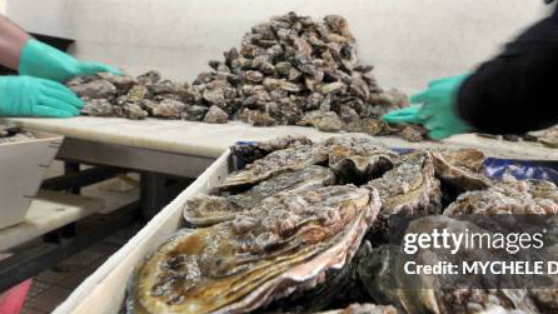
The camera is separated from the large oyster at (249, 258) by 273 mm.
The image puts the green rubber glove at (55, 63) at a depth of 779 mm.
